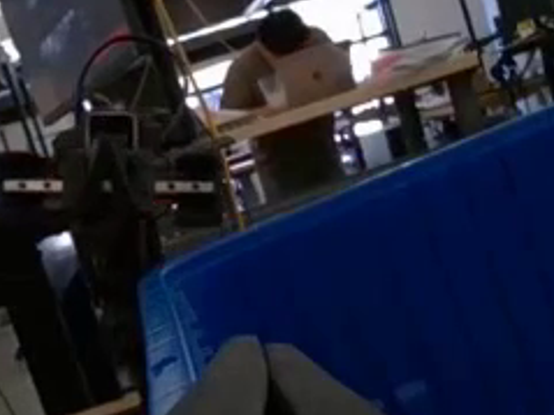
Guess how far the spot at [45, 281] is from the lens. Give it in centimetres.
about 107.7 centimetres
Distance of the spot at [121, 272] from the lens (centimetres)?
about 67.1 centimetres
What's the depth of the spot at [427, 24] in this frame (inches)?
about 211.2 inches
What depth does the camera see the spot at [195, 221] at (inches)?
about 25.5 inches
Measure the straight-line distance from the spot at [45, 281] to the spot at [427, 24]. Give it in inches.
about 184.8 inches
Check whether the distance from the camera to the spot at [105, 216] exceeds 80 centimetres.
no
